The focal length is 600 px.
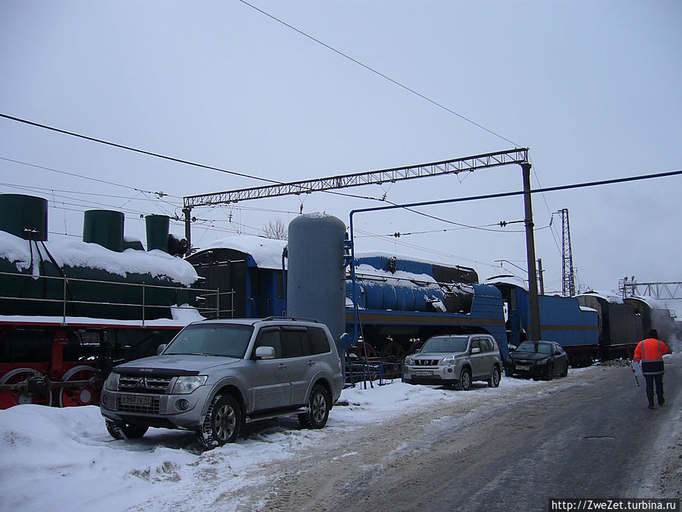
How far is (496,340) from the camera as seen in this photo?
82.0ft

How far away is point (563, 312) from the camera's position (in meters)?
29.8

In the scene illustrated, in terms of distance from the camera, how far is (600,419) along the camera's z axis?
437 inches

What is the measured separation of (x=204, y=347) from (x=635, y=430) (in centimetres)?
706

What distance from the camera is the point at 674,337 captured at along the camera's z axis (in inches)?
2019

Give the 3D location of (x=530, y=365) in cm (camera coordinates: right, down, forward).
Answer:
(669, 389, 2111)

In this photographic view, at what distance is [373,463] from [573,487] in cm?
239

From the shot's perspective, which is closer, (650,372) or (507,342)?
(650,372)

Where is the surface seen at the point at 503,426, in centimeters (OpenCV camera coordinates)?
(283, 297, 1039)

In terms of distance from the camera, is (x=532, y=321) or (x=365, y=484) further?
(x=532, y=321)

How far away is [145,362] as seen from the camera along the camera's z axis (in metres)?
8.46

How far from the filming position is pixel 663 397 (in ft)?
41.8

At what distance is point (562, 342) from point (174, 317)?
21.9 m

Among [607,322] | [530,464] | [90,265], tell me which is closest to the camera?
[530,464]

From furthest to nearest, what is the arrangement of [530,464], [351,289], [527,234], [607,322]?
[607,322] → [527,234] → [351,289] → [530,464]

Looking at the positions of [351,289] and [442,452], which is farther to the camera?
[351,289]

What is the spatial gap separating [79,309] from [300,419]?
484 centimetres

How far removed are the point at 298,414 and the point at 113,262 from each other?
512cm

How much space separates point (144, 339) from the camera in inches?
488

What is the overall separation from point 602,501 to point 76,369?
8.91 meters

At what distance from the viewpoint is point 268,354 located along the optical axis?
8688mm

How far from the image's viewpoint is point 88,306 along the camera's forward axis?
11.4 metres

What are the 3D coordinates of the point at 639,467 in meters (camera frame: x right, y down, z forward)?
(3.53, 2.50, 7.07)
